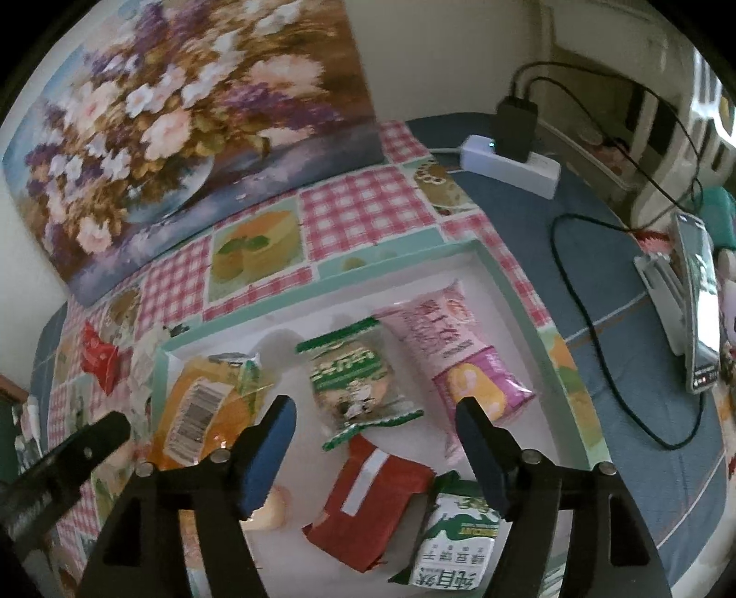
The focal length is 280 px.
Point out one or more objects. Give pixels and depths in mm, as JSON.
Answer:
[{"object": "orange pack", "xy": [197, 414], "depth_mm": 121}, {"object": "green pack", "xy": [354, 382], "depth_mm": 169}, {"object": "tray", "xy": [520, 318], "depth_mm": 171}]

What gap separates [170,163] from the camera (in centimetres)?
23.8

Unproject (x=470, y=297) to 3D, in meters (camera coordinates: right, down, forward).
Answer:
(0.074, -0.020, 0.203)

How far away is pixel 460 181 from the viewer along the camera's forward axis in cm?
27.4

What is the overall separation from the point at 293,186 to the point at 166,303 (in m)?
0.210

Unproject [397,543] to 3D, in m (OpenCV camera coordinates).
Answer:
(0.015, 0.137, 0.137)

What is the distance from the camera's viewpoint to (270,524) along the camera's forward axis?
0.139 meters

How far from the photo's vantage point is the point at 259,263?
0.865 ft

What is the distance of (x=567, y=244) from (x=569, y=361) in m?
0.122

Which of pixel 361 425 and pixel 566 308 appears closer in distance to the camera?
pixel 361 425

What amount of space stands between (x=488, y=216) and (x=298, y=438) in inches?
10.02

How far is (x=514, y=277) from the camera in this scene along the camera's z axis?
0.209 meters

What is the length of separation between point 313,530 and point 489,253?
21.4 cm

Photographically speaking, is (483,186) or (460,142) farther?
(460,142)

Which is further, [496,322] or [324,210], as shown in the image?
[324,210]

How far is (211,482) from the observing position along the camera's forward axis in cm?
6.0

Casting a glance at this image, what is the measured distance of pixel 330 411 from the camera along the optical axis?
168 mm

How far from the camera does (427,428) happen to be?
16.9cm
